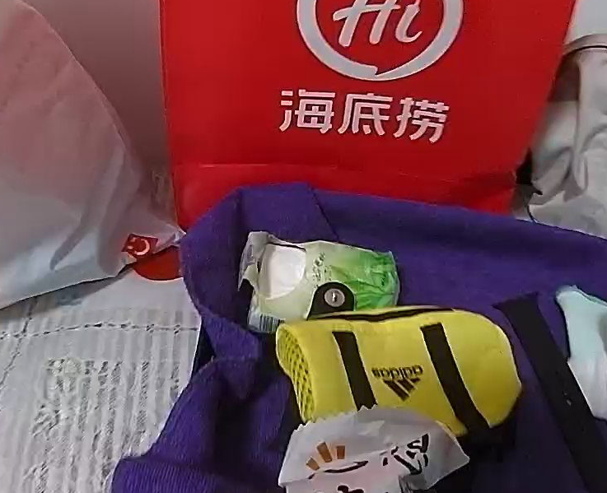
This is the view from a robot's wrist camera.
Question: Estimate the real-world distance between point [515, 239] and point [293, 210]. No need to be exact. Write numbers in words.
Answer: fifteen centimetres

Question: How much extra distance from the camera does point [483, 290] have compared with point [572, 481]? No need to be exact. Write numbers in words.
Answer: ten centimetres

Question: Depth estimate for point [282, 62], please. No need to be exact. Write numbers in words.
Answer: twenty-seven centimetres

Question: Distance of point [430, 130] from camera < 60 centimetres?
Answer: yes

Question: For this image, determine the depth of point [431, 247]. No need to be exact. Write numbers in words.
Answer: thirty-two centimetres

